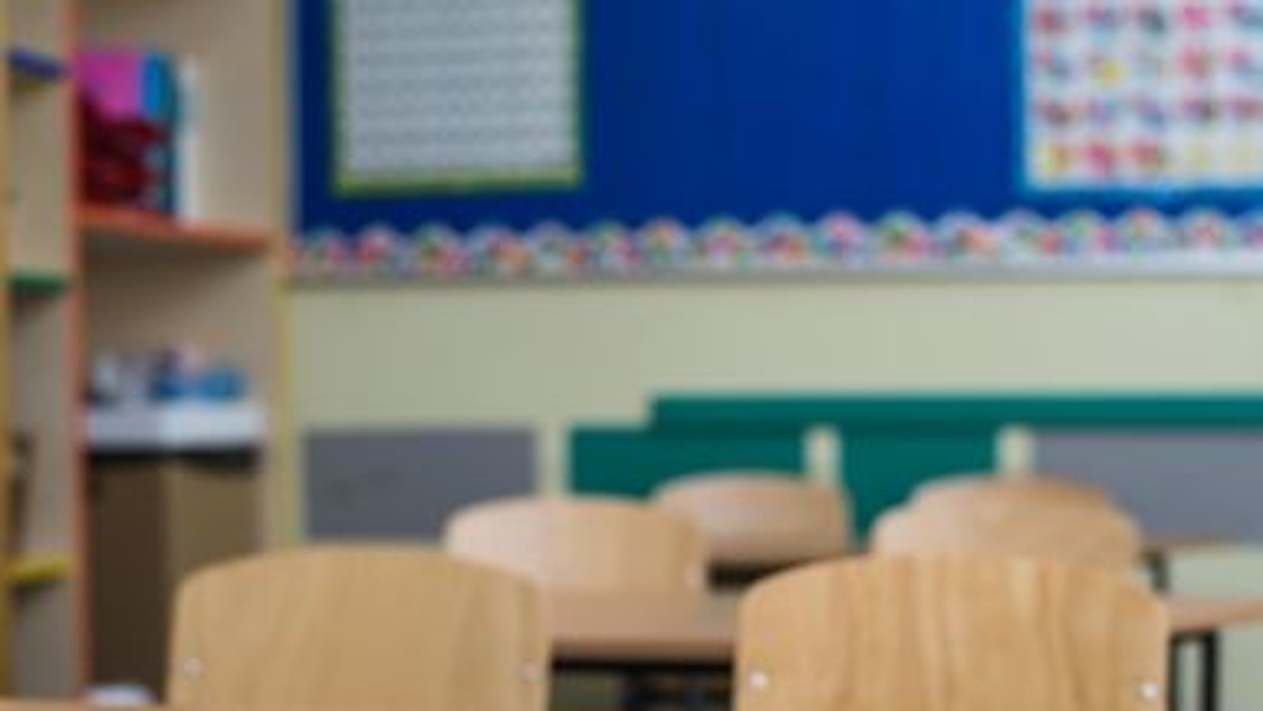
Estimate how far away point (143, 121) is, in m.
4.605
